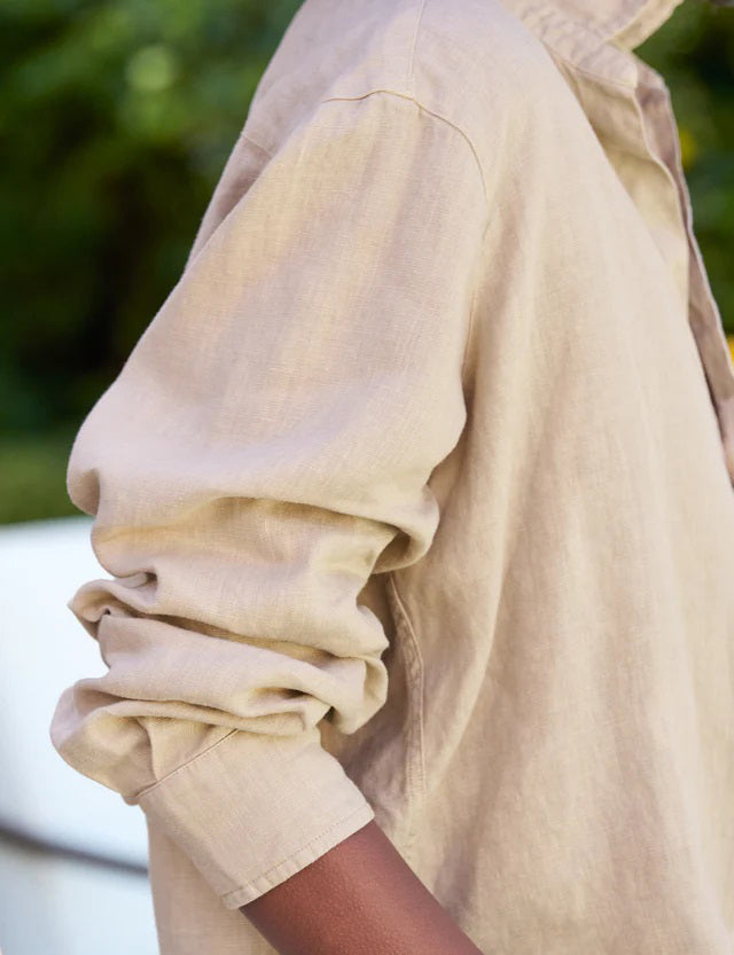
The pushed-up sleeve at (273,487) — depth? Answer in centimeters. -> 85.7 cm
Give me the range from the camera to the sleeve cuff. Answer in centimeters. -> 87.5 cm
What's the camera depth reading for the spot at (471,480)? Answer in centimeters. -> 92.5 cm
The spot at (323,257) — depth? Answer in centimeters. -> 88.0 cm
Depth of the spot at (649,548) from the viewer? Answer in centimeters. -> 93.1 cm
